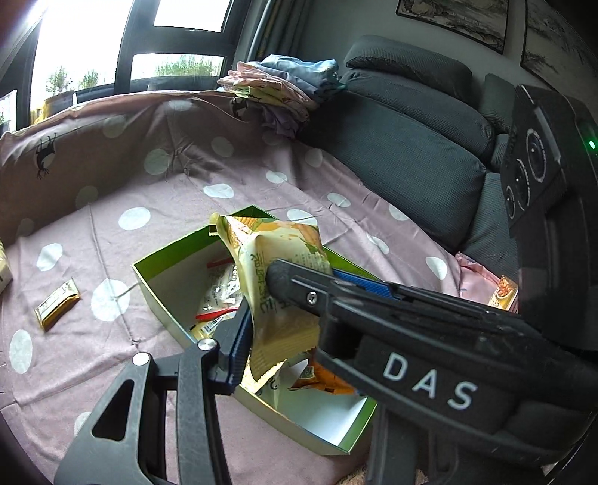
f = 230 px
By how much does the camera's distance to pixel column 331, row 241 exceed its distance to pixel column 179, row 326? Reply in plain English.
The distance from the camera to pixel column 331, row 241 exceeds that to pixel column 179, row 326 by 289 mm.
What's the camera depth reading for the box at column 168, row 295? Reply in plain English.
The box at column 168, row 295 is at a depth of 258 mm.
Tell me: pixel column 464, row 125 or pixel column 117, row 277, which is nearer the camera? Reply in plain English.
Looking at pixel column 464, row 125 and pixel column 117, row 277, what sits nearer the lens is pixel column 117, row 277.
